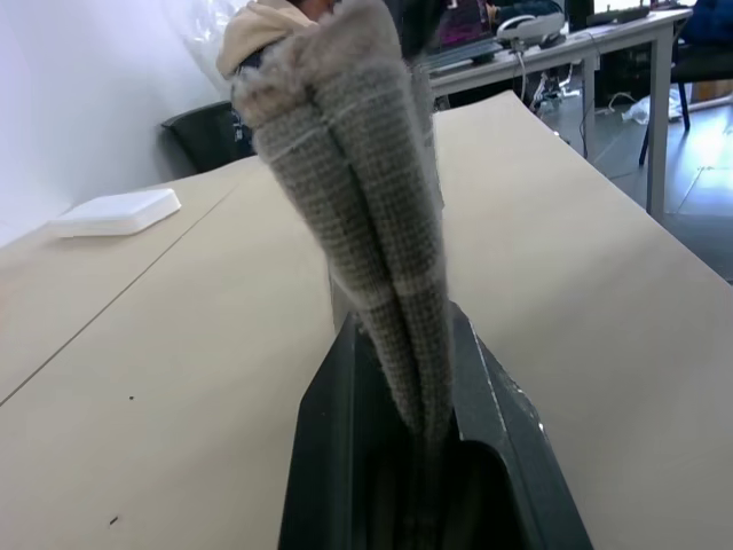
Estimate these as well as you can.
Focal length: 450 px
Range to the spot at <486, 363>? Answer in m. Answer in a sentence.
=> The spot at <486, 363> is at a depth of 0.07 m.
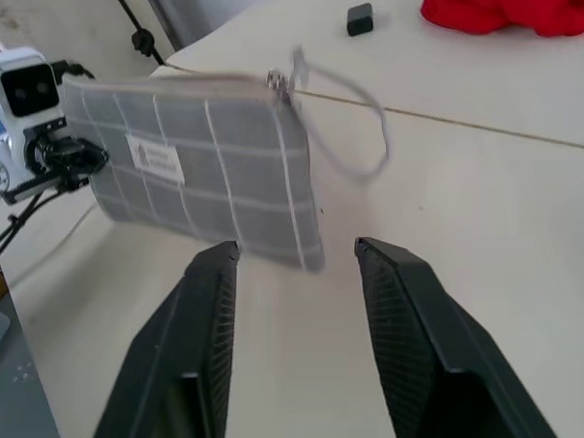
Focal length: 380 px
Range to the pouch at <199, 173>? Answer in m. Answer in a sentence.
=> The pouch at <199, 173> is at a depth of 0.27 m.
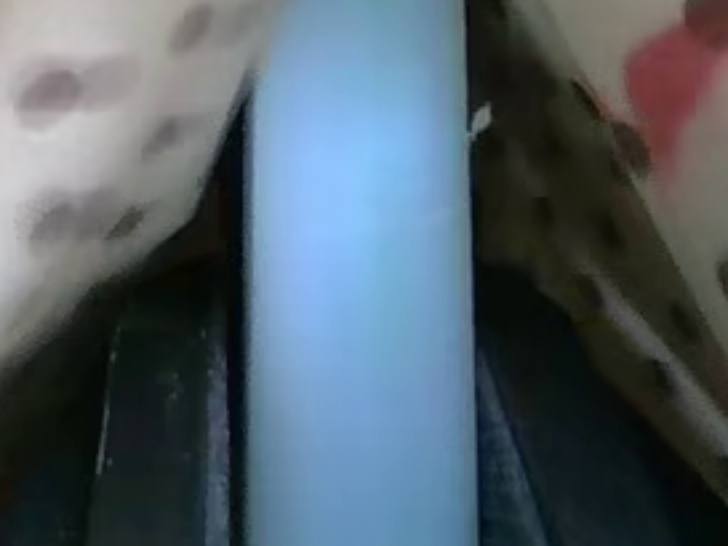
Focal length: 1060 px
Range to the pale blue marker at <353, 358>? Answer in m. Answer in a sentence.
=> The pale blue marker at <353, 358> is at a depth of 0.07 m.
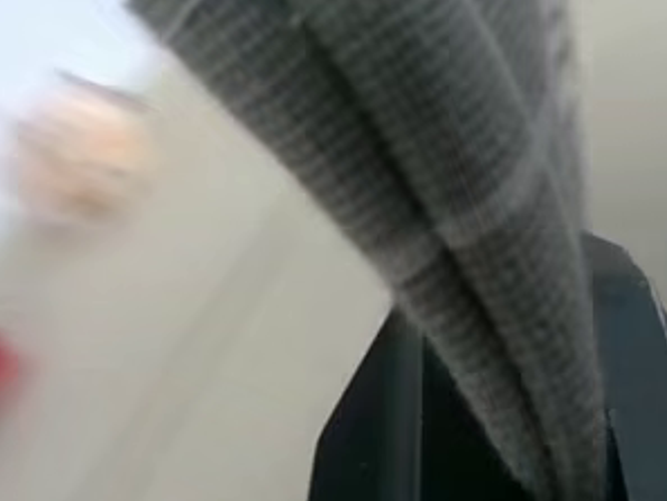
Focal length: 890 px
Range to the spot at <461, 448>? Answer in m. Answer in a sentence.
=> The spot at <461, 448> is at a depth of 0.06 m.
